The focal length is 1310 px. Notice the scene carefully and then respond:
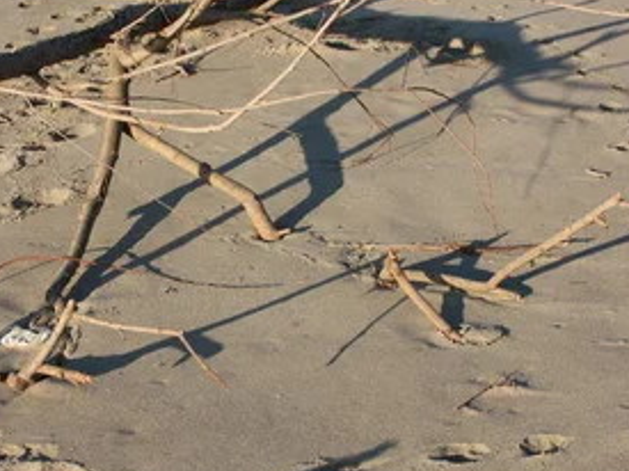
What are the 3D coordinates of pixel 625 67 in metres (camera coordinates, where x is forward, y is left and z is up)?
(5.48, -1.28, 0.69)

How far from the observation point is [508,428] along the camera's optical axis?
302 centimetres

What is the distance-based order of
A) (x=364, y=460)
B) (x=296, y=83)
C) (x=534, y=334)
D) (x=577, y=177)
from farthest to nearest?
(x=296, y=83) → (x=577, y=177) → (x=534, y=334) → (x=364, y=460)

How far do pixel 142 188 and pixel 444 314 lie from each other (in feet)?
4.12

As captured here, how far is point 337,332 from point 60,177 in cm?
144

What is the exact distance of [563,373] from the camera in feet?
10.7

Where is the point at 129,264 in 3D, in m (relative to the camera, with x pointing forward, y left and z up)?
(3.92, 0.56, -0.09)

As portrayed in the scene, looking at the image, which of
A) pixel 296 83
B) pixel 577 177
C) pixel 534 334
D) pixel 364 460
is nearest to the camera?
pixel 364 460

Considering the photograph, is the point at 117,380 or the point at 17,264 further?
the point at 17,264

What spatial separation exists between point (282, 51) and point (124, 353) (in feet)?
8.34

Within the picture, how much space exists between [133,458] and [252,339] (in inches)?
24.6

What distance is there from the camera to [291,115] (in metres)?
5.00

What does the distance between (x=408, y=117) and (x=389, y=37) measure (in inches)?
36.5

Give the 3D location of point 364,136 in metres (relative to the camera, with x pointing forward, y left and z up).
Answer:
(4.81, -0.18, 0.36)

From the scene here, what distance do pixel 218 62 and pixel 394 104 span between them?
87 centimetres

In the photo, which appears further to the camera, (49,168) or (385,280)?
(49,168)

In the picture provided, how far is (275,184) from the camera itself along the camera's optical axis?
444 cm

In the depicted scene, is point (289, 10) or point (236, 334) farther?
point (289, 10)

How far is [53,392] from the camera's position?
127 inches

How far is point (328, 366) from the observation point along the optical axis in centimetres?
332

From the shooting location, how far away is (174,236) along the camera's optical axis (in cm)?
409

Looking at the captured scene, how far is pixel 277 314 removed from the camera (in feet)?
11.8

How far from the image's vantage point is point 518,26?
19.7 feet
